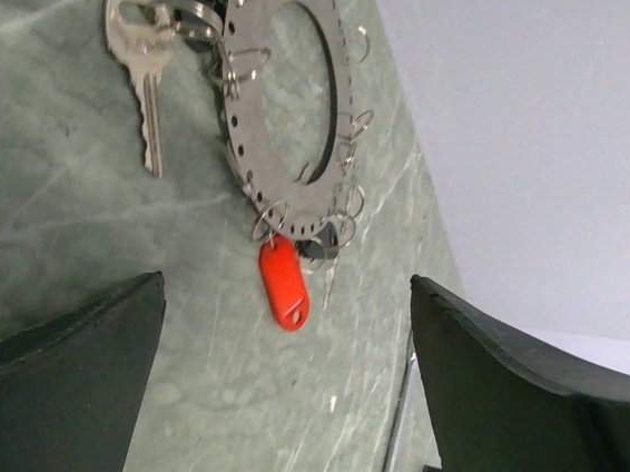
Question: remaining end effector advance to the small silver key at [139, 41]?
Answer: I'd say 2.0 inches.

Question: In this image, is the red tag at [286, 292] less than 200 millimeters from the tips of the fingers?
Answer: Yes

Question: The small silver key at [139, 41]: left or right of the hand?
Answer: Looks like left.

